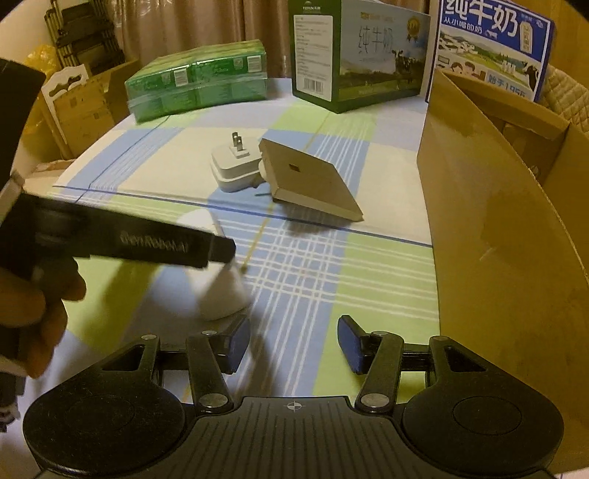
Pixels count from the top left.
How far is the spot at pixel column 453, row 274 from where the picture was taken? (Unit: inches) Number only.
6.6
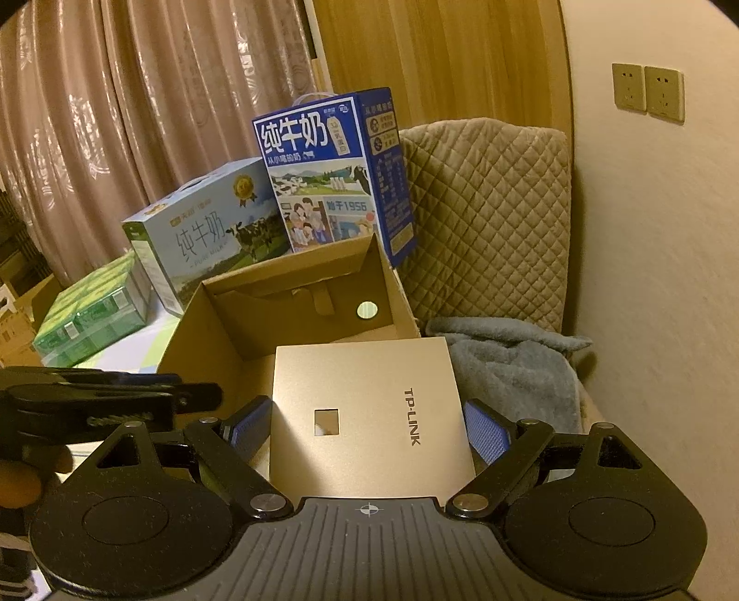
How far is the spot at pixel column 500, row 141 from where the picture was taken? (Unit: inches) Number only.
21.5
